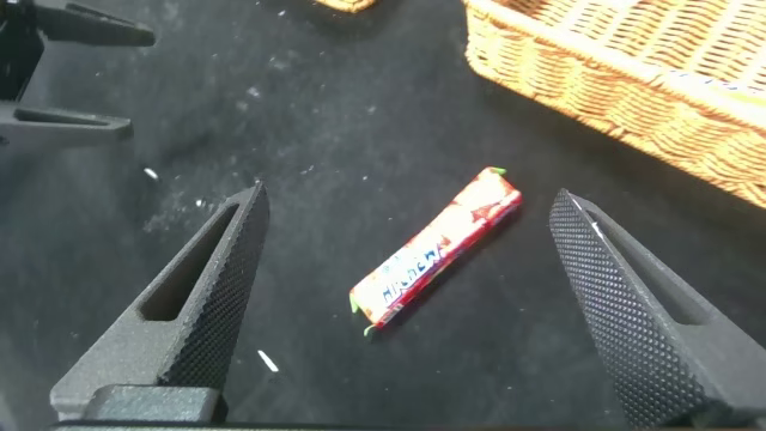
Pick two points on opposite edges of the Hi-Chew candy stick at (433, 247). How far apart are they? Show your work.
Real size ≈ 12.5 cm
Endpoints: (363, 310), (507, 182)
Size in the image = √((507 - 363)² + (310 - 182)²) = 193 px
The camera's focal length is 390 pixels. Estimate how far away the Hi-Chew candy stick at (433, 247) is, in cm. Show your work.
Distance = focal length × real size / size in the image = 390 × 12.5 / 193 = 25.3 cm
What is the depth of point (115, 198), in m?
0.369
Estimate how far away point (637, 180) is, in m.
0.244
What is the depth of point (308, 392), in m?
0.266
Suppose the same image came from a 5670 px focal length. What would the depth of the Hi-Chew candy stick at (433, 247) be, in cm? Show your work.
Distance = focal length × real size / size in the image = 5670 × 12.5 / 193 = 367.2 cm
